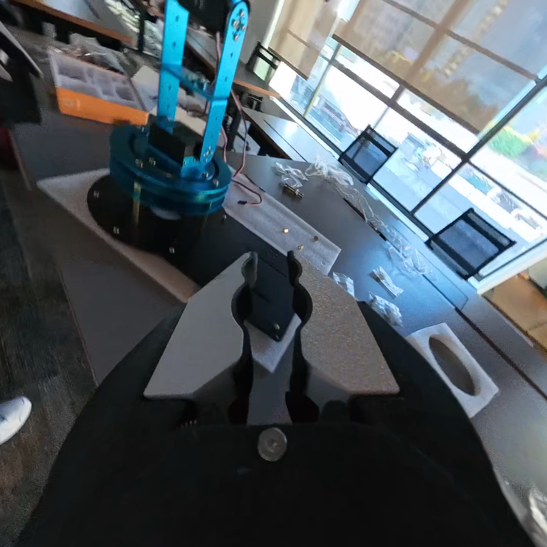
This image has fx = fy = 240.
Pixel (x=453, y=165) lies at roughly 2.90 m from the camera.
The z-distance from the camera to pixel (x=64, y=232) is 0.24 m.
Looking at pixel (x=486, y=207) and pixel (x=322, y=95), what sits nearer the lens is pixel (x=486, y=207).
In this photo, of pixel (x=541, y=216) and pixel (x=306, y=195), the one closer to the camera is pixel (x=306, y=195).
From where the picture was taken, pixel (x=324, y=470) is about 0.05 m away.
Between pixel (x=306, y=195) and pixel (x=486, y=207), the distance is 3.33 m.
